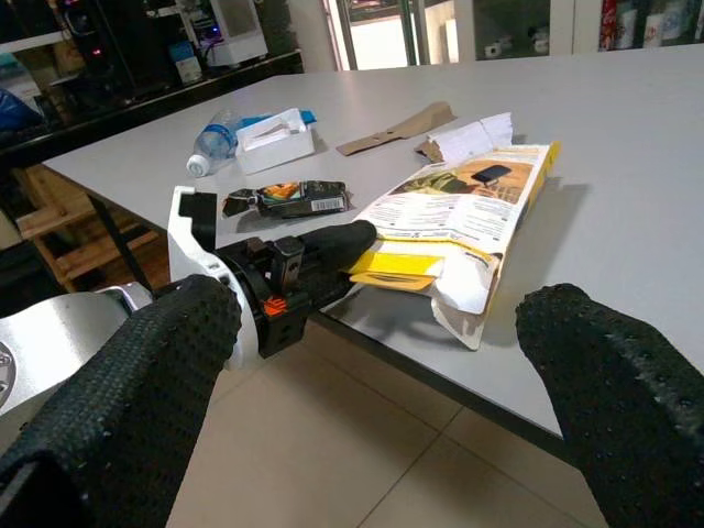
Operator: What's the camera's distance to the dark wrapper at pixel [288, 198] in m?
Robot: 0.419 meters
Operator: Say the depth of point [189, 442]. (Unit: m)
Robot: 0.079 meters
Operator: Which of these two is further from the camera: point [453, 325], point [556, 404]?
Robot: point [453, 325]
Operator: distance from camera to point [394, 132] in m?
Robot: 0.584 meters
